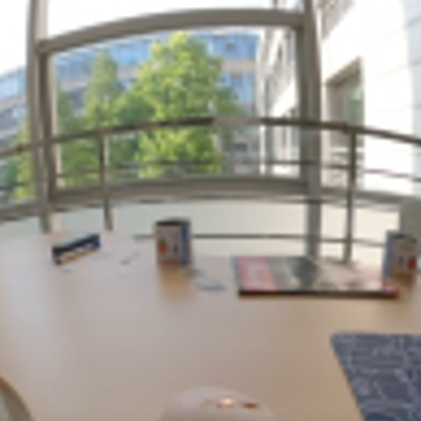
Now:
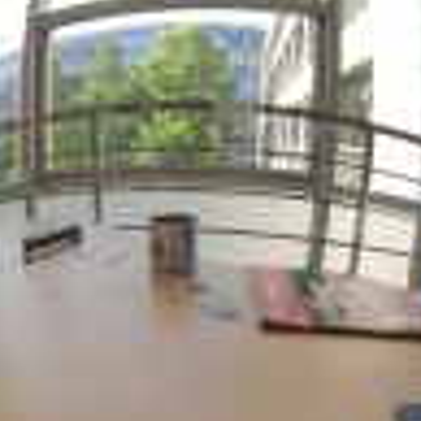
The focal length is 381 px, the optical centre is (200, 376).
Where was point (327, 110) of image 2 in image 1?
[311, 117]
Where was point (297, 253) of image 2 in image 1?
[294, 251]
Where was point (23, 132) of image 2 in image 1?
[33, 153]
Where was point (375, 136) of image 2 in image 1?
[357, 137]
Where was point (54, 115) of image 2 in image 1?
[61, 136]
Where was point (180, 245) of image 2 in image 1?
[179, 242]
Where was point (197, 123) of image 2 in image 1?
[197, 134]
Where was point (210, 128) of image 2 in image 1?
[211, 136]
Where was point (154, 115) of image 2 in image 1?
[155, 130]
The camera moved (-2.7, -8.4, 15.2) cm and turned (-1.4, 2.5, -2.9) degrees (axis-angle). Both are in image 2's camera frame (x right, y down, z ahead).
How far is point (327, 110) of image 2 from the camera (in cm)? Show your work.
Match in image 1: (311, 117)
Lens distortion: too large to triangulate
Depth: about 140.3 cm
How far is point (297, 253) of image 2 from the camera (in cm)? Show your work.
Match in image 1: (294, 251)
Lens distortion: too large to triangulate
Depth: about 187.0 cm
